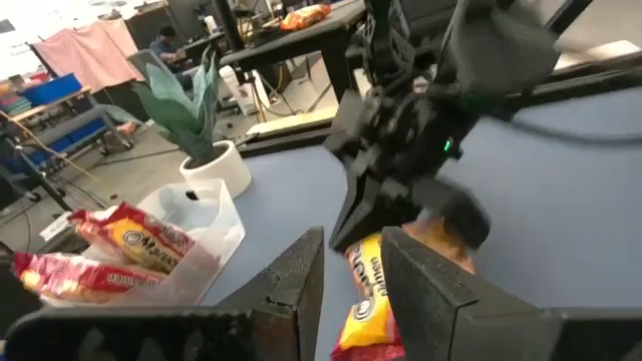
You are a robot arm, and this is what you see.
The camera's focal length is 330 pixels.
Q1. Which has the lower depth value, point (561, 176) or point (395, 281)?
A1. point (395, 281)

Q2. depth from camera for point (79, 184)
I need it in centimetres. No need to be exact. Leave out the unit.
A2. 368

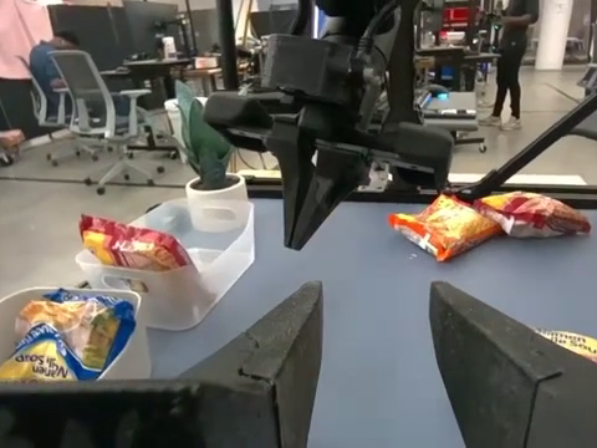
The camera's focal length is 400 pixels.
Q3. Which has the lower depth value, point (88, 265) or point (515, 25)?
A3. point (88, 265)

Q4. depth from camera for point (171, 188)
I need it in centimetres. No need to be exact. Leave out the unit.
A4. 357

